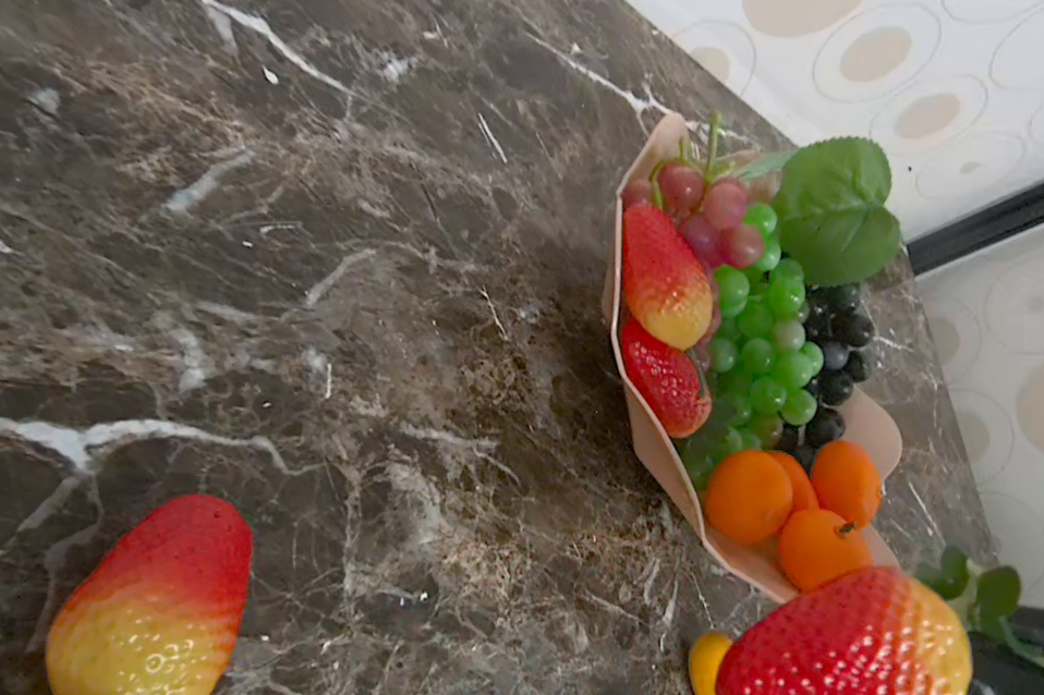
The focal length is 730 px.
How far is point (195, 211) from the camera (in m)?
0.252
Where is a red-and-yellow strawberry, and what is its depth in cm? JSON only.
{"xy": [854, 661], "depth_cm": 16.4}
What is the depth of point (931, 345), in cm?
78.6
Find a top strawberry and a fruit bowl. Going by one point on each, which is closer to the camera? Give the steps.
Top strawberry: pixel (666, 280), depth ≈ 29.8 cm
Fruit bowl: pixel (854, 412), depth ≈ 45.1 cm
Compare the depths: 29.8 < 45.1
Closer to the camera: top strawberry
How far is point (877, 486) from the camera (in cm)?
39.4
